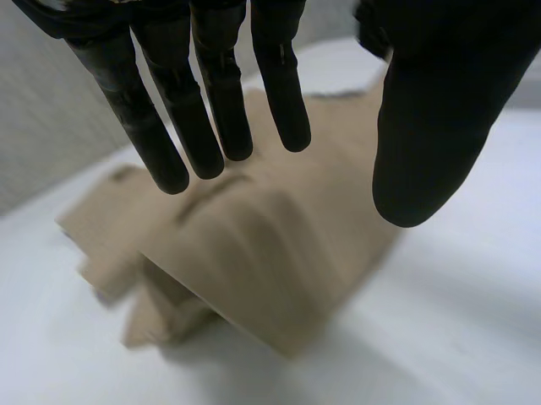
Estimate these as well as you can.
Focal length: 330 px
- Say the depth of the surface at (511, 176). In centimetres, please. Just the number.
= 34.8
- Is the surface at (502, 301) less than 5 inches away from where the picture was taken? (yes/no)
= No
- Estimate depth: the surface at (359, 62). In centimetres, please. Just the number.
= 66.5
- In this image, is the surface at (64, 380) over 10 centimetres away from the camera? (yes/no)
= Yes
